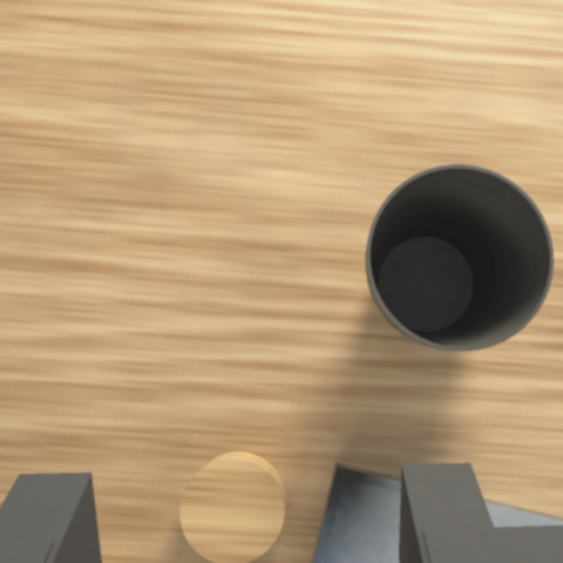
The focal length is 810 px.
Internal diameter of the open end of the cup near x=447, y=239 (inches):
1.9
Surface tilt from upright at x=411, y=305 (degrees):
90
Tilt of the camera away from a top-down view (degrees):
7
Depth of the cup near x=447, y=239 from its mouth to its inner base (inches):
2.4
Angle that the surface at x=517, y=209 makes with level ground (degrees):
86
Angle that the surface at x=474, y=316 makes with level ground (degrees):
80
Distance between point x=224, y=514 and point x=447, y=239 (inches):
4.5
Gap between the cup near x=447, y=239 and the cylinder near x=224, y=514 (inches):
2.3
